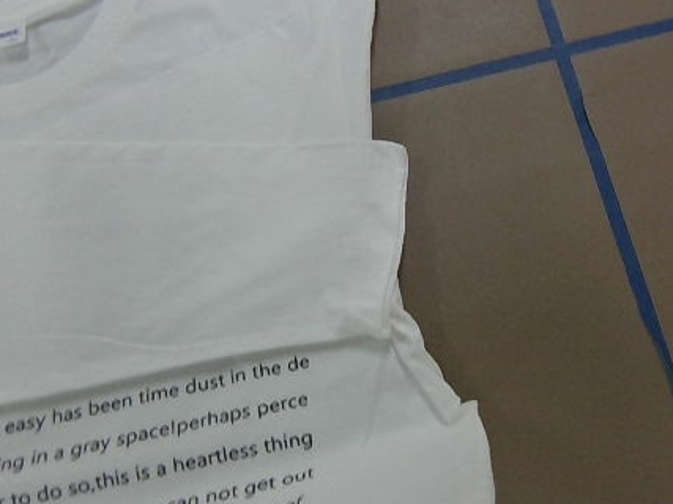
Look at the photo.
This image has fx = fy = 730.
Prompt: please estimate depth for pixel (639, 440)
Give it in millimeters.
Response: 424 millimetres.

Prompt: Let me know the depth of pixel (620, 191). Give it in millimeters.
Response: 466 millimetres.

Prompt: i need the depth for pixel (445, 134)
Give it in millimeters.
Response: 491 millimetres.

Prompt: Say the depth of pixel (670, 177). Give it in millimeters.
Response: 464 millimetres.

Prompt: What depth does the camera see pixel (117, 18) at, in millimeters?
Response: 545 millimetres.

